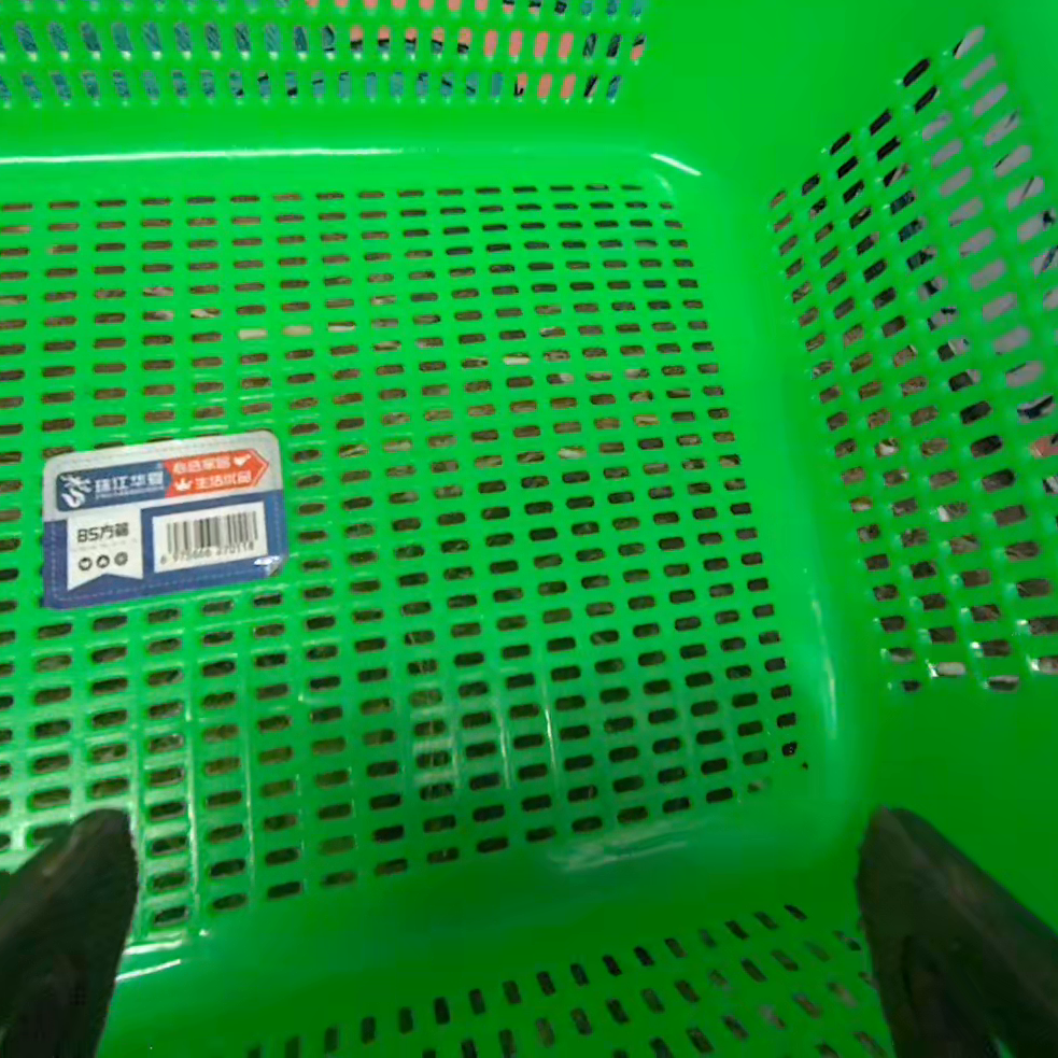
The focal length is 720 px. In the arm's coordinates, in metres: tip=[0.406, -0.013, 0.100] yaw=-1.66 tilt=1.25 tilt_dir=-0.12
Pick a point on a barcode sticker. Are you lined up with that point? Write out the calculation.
Barcode sticker: at (159, 517)
Spot straight below the gripper: (450, 1008)
Offset right in the picture ≈ -0.090 m
Offset up in the picture ≈ 0.096 m
Picture right, in the arm's axes = (cos(yaw), sin(yaw)) = (cos(-1.66), sin(-1.66)) = (-0.089, -0.996)
Picture up, in the arm's axes = (-sin(yaw), cos(yaw)) = (0.996, -0.089)
Move = offset right × picture right + offset up × picture up = -0.090 × (-0.089, -0.996) + 0.096 × (0.996, -0.089) = (0.104, 0.081) m
Goal = tip + move = (0.406, -0.013) + (0.104, 0.081) = (0.510, 0.068) m
Length of the move = √(0.104² + 0.081²) = 0.132 m
Lined up (within 0.02 m)? 0.132 ≥ 0.02, so no
